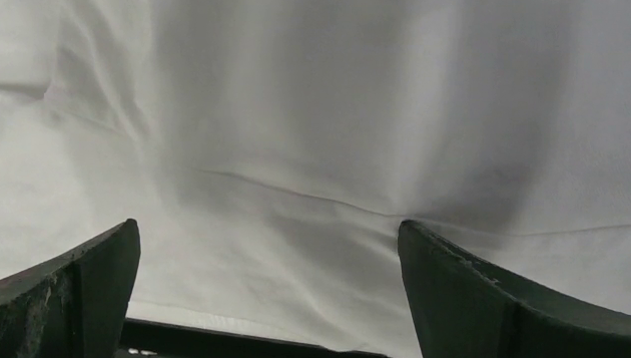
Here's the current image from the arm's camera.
- Tell me how far into the scene the point at (384, 242) sits, measured from the camera.
(1) 160mm
(2) 261mm
- 1
- Who is nearer to the camera, the point at (252, 123) or the point at (459, 312)?
(1) the point at (459, 312)
(2) the point at (252, 123)
- 1
- The point at (67, 59) closer than the point at (425, 58)?
(1) No
(2) Yes
- 1
- How far is the point at (490, 97) from me, looking through this camera?
(1) 236mm
(2) 65mm
(3) 452mm
(4) 124mm
- 4
- How far are the point at (490, 97) and the point at (139, 63) from each other?
(1) 232mm
(2) 50mm
(3) 108mm
(4) 24mm
- 3
- How much distance separates the camera from the point at (139, 63)?
(1) 216mm
(2) 137mm
(3) 87mm
- 2
- Distance of the point at (67, 59) relative to the point at (384, 242)?
(1) 242mm
(2) 129mm
- 2
